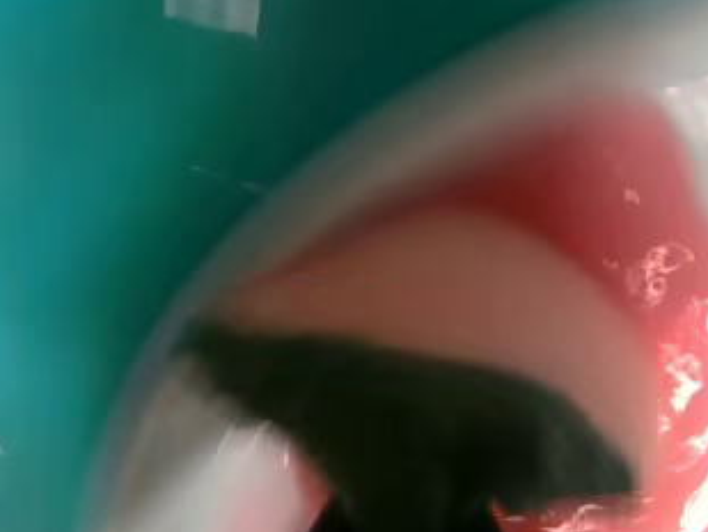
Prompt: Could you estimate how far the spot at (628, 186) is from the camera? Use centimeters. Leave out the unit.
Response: 8

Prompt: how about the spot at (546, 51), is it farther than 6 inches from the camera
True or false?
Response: False.

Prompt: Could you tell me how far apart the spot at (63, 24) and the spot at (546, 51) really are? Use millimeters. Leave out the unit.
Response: 57

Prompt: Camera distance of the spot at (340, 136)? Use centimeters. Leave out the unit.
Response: 9

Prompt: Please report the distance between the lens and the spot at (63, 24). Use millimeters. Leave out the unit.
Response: 90

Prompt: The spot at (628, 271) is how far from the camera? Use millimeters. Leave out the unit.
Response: 82

